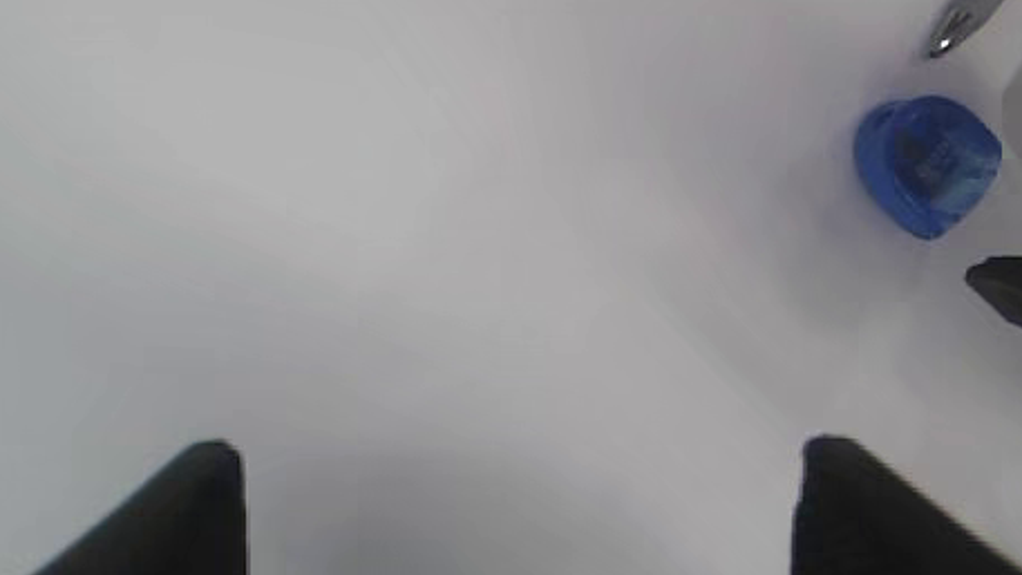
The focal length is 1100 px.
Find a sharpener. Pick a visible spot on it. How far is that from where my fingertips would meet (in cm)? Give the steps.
Where the fingertips would meet: pixel (522, 520), depth ~ 12.0 cm
Sharpener: pixel (926, 166), depth ~ 32.0 cm
Ahead = object depth - fingertip depth = 32.0 - 12.0 = 20.0 cm
Right of the fingertips ~ 12.1 cm
Down from the fingertips ~ -5.0 cm
Straight-line distance = sqrt(ahead**2 + right**2 + down**2) = sqrt(20.0**2 + 12.1**2 + (-5.0)**2) = 23.9 cm
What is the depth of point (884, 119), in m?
0.325
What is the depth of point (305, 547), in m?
0.292
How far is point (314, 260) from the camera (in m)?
0.293
